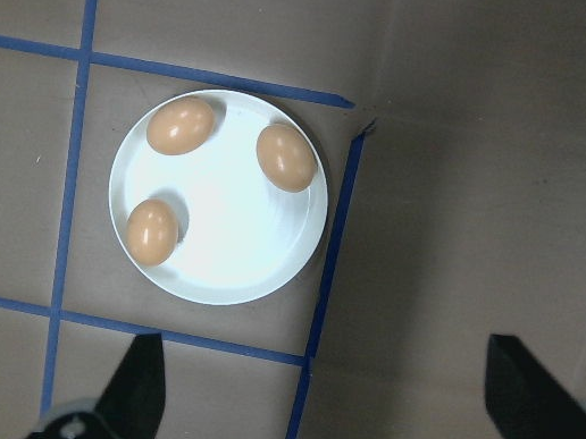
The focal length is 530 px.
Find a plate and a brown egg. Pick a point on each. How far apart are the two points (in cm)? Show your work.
Plate: at (250, 234), depth ≈ 46.1 cm
Brown egg: at (151, 233), depth ≈ 43.2 cm
Difference in the image plane ≈ 8.0 cm
Depth difference = 46.1 − 43.2 = 2.9 cm
Total distance = √(difference in the image plane² + depth difference²) = √(8.0² + 2.9²) = 8.5 cm
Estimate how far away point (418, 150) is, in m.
0.448
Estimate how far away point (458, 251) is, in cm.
46.1
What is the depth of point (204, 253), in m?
0.468
